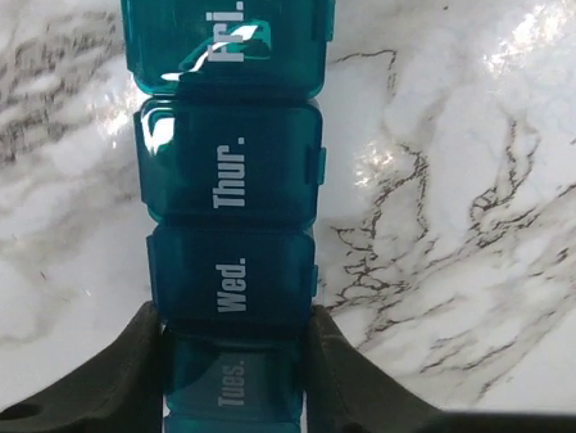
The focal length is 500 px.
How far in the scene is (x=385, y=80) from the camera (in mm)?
126

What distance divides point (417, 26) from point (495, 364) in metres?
0.105

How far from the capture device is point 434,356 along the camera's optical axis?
158 mm

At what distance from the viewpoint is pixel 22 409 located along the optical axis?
2.80 inches

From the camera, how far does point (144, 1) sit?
9.8 centimetres

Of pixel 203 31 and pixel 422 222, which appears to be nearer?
pixel 203 31

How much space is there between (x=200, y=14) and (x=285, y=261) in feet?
0.179

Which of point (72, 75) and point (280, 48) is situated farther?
point (72, 75)

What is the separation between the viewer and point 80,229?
14.0 centimetres

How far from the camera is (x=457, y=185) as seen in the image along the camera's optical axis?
0.136 metres

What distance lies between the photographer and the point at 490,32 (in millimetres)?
122

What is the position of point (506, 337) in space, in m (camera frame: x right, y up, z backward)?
(0.067, -0.037, -0.155)

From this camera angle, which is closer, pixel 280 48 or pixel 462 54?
pixel 280 48

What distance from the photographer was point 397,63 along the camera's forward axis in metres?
0.124

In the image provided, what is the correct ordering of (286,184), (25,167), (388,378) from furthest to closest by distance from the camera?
1. (25,167)
2. (286,184)
3. (388,378)

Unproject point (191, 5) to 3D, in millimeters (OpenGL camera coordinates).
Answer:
(-18, 40, -97)

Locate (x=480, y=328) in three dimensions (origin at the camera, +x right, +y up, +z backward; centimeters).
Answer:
(5.9, -3.4, -15.4)

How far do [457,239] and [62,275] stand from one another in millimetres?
115

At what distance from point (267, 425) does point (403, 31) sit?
10.4 cm

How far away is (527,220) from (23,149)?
0.450 feet

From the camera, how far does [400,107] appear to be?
0.421 ft

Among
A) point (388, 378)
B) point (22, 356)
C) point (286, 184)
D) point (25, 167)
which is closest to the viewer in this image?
point (388, 378)

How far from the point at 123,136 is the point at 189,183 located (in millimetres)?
32
